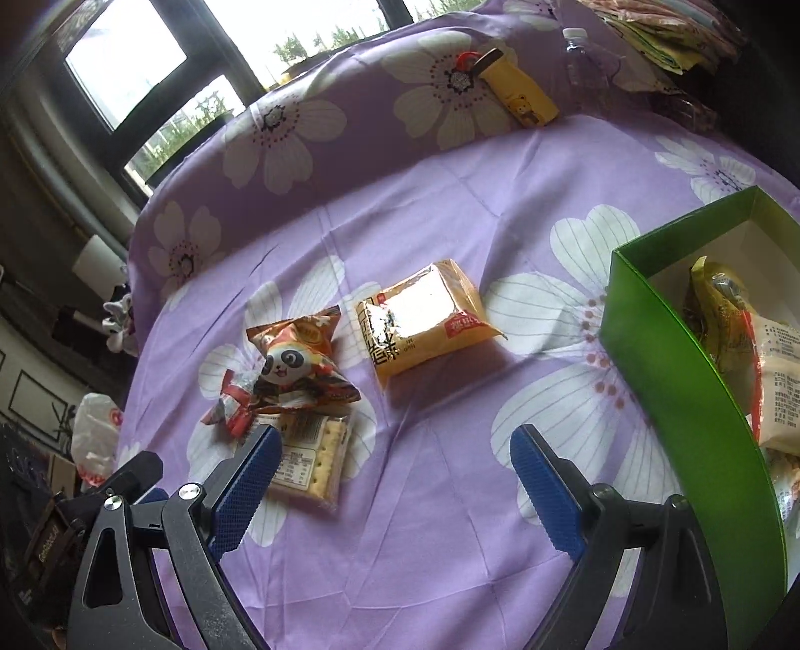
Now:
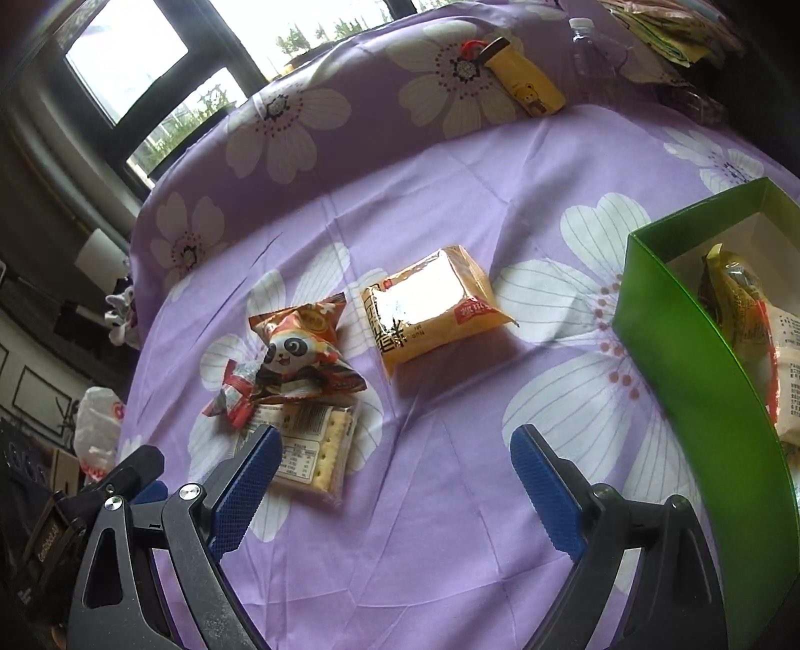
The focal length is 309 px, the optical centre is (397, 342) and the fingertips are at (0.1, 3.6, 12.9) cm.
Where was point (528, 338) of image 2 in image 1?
[516, 351]
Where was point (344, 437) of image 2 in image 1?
[339, 446]
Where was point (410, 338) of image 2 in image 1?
[402, 351]
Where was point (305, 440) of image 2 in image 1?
[302, 448]
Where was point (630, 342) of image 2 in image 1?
[616, 354]
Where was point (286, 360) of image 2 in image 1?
[283, 372]
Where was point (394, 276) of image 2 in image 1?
[387, 290]
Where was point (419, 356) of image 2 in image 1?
[411, 368]
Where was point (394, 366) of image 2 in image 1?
[387, 378]
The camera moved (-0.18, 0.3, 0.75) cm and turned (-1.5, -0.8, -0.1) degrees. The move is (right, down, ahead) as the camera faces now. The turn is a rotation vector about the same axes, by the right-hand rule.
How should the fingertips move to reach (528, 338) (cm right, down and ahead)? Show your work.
Same point in image 1: (516, 351)
Lens distortion: small
Corrected for the turn = (516, 351) rotated by (1.5, 0.8, 0.1) degrees = (521, 343)
Parallax in x = 521 - 528 = -7 px, too small to triangulate
Depth ≈ 17.4 cm
Right of the camera ≈ 7.8 cm
Down from the camera ≈ -0.2 cm
Offset = (right, down, depth) - fingertips = (7.8, -0.2, 17.4) - (0.1, 3.6, 12.9) = (7.7, -3.8, 4.5) cm
If I closed now, would that point be between the fingertips? no
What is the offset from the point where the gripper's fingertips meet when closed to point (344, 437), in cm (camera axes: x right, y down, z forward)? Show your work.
Same point in image 1: (339, 446)
Lens distortion: small
Corrected for the turn = (339, 446) rotated by (1.5, 0.8, 0.1) degrees = (344, 437)
Parallax in x = 344 - 344 = 0 px, too small to triangulate
Depth ≈ 17.4 cm
Right of the camera ≈ -3.1 cm
Down from the camera ≈ 5.6 cm
Offset = (right, down, depth) - fingertips = (-3.1, 5.6, 17.4) - (0.1, 3.6, 12.9) = (-3.2, 2.0, 4.5) cm
If I closed now, would that point be between the fingertips? no
